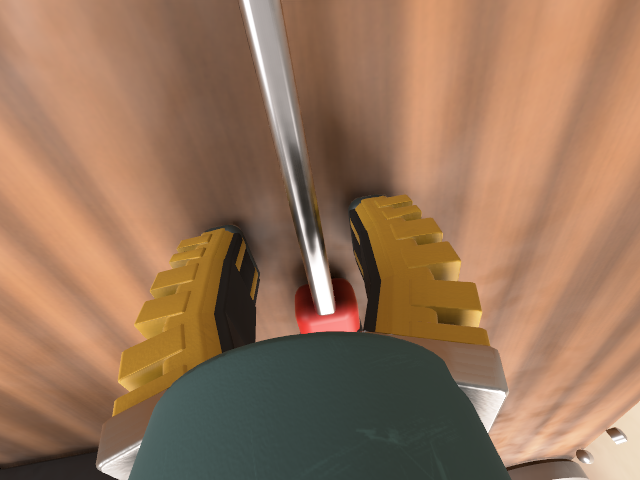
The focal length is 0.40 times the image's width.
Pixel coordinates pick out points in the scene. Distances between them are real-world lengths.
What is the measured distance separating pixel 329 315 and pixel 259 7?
0.112 m

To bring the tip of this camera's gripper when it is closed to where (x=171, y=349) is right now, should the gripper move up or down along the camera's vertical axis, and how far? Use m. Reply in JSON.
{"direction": "down", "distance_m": 0.021}

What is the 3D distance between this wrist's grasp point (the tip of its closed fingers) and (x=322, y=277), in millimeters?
14

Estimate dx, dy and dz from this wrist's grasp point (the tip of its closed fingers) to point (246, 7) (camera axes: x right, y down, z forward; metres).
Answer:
(-0.009, -0.059, -0.055)

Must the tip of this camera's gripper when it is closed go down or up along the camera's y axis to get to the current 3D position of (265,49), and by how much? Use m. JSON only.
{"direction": "up", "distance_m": 0.053}

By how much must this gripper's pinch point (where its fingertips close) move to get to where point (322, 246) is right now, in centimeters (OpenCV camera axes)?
(0.9, -0.4, -1.2)

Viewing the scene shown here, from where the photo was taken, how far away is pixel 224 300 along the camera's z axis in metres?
0.083

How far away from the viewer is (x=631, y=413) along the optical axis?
1.625 metres

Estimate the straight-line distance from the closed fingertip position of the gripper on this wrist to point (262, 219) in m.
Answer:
0.025

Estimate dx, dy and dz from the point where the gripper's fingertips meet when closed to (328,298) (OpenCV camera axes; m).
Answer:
(0.012, 0.020, 0.004)

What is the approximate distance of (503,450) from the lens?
1.204 feet

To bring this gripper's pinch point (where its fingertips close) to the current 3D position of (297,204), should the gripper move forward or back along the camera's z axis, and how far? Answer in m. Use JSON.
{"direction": "back", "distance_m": 0.025}

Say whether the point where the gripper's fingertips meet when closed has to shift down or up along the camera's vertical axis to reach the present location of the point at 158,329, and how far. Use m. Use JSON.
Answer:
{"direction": "down", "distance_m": 0.020}

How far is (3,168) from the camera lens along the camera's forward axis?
0.330 feet

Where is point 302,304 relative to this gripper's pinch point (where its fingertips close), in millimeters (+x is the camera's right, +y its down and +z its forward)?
(-1, 25, 15)

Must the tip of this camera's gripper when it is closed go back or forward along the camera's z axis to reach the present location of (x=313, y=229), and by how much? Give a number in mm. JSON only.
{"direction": "back", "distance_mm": 18}

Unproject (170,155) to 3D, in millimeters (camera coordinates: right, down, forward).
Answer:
(-57, -32, 104)

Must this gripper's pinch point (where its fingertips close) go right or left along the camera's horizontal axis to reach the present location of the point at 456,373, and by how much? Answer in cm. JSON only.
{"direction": "right", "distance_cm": 3.3}
